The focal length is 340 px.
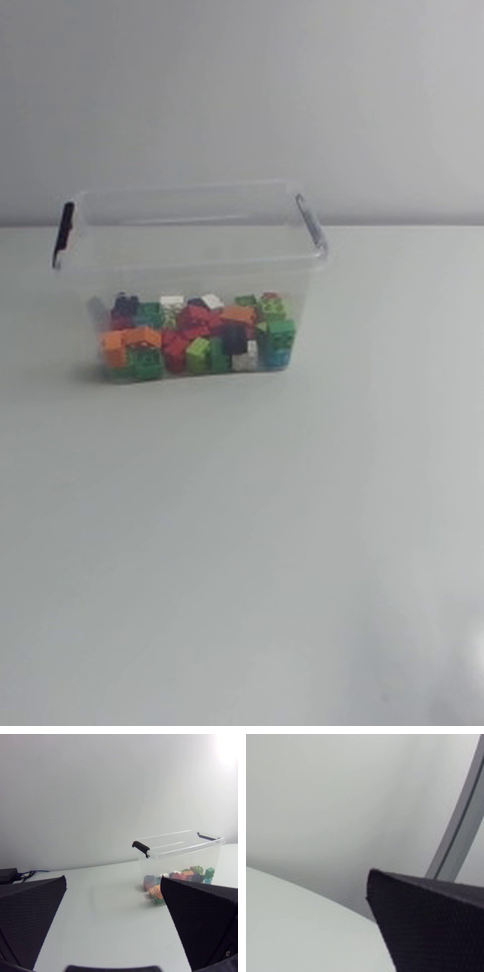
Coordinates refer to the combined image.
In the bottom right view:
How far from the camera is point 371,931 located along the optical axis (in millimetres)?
734

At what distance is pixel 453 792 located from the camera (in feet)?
3.21

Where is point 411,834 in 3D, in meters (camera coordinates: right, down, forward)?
(0.135, -0.049, 0.966)

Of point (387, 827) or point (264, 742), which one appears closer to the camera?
point (264, 742)

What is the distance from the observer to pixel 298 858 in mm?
843

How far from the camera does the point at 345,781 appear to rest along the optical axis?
0.82 m

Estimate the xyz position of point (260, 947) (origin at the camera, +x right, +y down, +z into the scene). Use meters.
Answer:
(-0.156, 0.154, 0.497)

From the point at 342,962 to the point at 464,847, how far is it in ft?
1.16

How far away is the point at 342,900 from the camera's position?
95.4cm

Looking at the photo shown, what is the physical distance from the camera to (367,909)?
100.4 centimetres

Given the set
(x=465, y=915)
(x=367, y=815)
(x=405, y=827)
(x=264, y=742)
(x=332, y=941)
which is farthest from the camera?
(x=405, y=827)

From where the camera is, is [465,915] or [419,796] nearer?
[465,915]

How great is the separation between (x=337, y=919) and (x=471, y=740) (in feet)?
2.12

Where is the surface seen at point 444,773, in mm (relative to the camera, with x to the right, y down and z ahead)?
(240, -220, 940)

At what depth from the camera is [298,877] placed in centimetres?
86.5

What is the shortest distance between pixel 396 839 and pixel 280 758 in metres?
0.40

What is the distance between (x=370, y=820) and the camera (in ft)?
2.91

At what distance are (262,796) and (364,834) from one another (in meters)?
0.29

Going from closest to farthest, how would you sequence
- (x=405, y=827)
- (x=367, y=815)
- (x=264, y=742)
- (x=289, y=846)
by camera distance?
(x=264, y=742) → (x=289, y=846) → (x=367, y=815) → (x=405, y=827)

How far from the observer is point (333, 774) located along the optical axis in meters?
0.80

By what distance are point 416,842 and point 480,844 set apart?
0.905 feet

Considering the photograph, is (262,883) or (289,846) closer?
(262,883)

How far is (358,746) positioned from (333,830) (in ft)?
0.72
